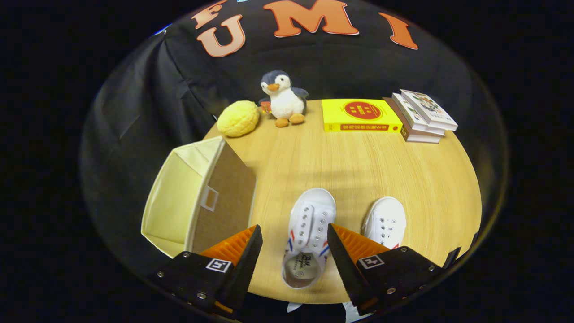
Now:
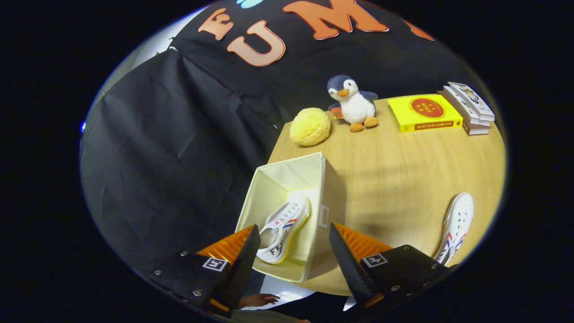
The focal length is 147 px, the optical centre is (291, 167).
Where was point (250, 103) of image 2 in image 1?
[196, 91]
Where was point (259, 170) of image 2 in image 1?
[175, 152]
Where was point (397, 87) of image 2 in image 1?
[341, 91]
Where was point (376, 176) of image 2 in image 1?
[287, 170]
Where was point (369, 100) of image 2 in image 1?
[299, 97]
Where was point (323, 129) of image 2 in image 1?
[247, 121]
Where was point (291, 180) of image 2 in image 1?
[203, 164]
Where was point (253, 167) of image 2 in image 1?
hidden
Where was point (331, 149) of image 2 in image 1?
[252, 141]
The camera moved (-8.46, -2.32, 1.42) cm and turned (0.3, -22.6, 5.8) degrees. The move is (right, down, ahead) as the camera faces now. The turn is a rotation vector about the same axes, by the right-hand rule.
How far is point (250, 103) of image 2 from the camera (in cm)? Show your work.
In image 1: (196, 91)
Lens distortion: too large to triangulate
Depth ~ 90.1 cm
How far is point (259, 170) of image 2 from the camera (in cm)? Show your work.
In image 1: (175, 152)
Lens distortion: too large to triangulate
Depth ~ 37.5 cm
